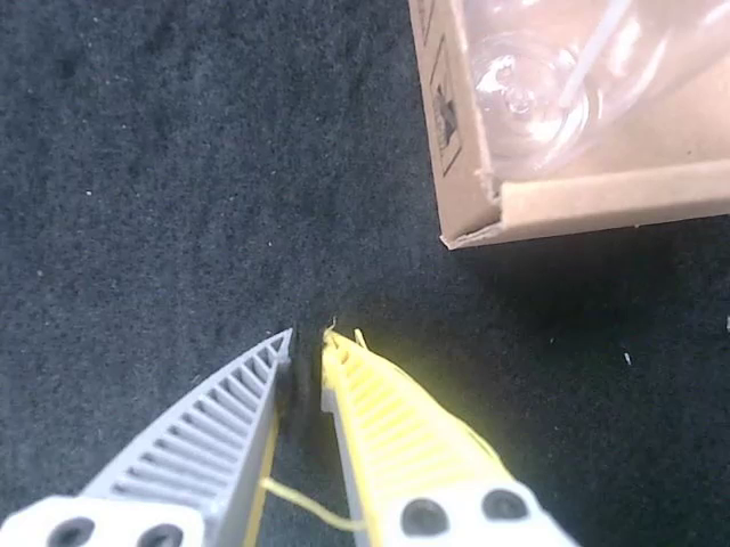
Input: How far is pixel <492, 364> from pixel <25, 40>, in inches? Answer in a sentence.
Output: From pixel <492, 364> to pixel <25, 40> it is 6.1 in.
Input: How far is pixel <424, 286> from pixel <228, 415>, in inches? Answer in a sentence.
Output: From pixel <424, 286> to pixel <228, 415> it is 2.5 in.
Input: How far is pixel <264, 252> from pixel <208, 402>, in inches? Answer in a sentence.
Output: From pixel <264, 252> to pixel <208, 402> it is 1.9 in.
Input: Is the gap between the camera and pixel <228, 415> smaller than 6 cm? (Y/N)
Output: N.
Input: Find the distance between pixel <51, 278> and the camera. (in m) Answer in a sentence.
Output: Looking through the camera, pixel <51, 278> is about 0.139 m away.
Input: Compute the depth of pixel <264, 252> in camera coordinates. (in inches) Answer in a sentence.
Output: From the lens, pixel <264, 252> is about 5.5 in away.
